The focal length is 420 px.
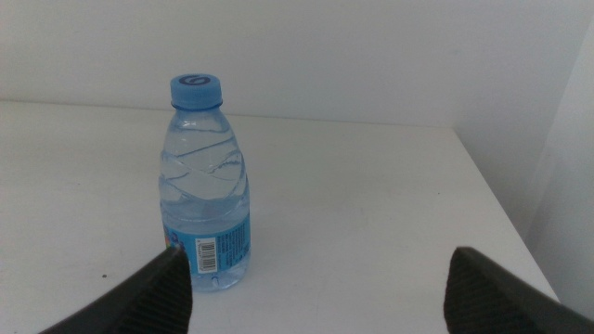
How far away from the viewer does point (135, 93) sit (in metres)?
0.65

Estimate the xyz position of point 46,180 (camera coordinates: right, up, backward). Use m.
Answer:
(-0.272, -0.015, -0.460)

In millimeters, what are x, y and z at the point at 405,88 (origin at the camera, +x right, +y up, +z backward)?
(159, 115, -621)

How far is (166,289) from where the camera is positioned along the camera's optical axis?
0.10m

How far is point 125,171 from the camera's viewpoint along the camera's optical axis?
48.7 centimetres

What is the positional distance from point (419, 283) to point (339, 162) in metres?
0.21

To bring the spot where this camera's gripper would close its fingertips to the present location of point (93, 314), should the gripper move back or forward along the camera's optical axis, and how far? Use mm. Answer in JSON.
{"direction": "back", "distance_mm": 39}

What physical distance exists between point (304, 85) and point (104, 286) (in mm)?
397

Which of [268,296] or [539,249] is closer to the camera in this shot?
[268,296]

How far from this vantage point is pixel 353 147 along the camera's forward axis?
0.58 m

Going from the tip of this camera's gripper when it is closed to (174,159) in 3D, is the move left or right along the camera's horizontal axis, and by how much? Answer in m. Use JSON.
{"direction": "left", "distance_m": 0.088}

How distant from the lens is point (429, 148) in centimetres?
58.9

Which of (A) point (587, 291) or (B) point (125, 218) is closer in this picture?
(B) point (125, 218)

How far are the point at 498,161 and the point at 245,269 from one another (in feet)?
1.64

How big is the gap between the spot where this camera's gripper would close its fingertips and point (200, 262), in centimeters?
20.7

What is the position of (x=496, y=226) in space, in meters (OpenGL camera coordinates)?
(0.208, -0.063, -0.441)

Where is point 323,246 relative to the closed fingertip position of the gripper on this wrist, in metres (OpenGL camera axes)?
(0.018, -0.044, -0.277)

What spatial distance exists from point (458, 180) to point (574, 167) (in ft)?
0.62

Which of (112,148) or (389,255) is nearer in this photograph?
(389,255)

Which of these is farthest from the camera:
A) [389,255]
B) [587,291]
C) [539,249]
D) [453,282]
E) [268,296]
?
[539,249]

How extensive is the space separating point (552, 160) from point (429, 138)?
0.19 metres

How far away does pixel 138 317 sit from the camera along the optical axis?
84 millimetres

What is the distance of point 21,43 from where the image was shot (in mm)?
614

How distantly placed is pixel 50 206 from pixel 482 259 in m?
0.43

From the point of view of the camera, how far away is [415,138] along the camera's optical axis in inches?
24.23

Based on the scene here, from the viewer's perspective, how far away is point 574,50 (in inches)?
22.72

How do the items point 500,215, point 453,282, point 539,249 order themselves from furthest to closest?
point 539,249, point 500,215, point 453,282
